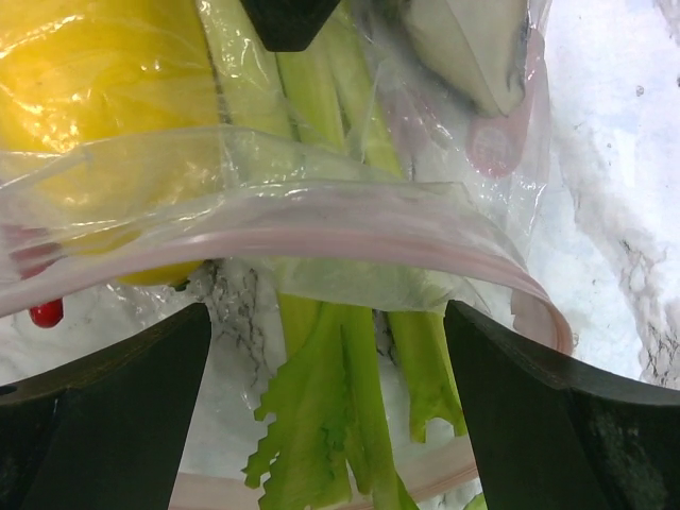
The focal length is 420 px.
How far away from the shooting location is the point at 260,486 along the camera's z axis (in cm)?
16.9

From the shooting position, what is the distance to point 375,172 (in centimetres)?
14.9

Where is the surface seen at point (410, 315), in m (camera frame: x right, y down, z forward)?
(0.026, 0.022, 0.158)

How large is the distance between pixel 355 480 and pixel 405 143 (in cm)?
13.5

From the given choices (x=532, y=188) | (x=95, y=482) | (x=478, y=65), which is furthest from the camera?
(x=532, y=188)

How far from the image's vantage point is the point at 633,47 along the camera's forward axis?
0.593ft

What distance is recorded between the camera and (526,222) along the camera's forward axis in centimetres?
17.9

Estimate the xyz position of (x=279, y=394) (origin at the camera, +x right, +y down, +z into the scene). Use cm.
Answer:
(-2.3, 5.1, 15.4)

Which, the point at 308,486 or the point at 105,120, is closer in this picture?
the point at 105,120

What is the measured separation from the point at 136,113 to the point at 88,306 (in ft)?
0.27

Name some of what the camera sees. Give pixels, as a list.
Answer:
- pink zipper strip (320, 227)

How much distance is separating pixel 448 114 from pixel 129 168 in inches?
4.75

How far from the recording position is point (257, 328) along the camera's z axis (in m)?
0.17

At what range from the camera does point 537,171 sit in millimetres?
178

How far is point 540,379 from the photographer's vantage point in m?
0.08

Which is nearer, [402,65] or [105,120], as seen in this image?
[105,120]

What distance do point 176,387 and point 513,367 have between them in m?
0.09

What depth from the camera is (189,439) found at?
0.540 ft
